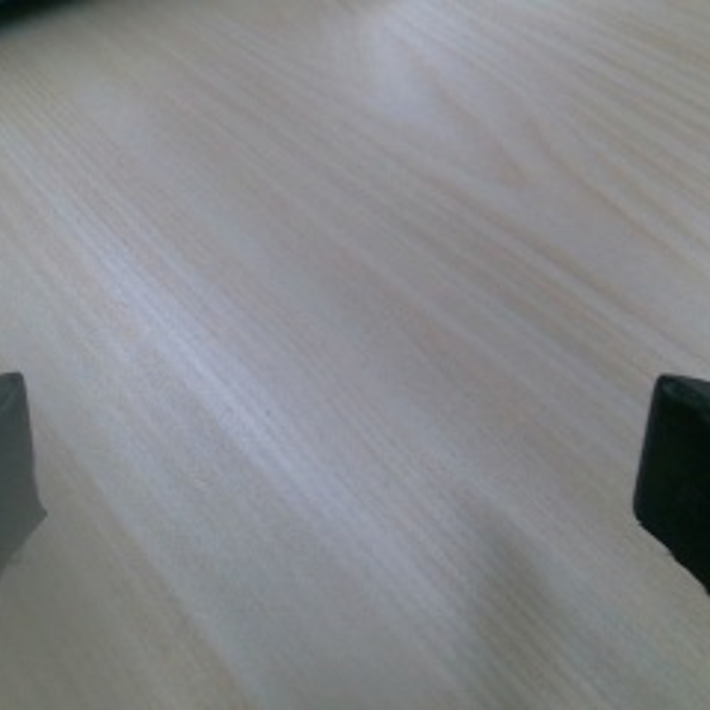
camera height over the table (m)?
0.132 meters
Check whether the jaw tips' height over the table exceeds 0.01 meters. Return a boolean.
true
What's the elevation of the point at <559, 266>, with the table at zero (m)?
0.000 meters
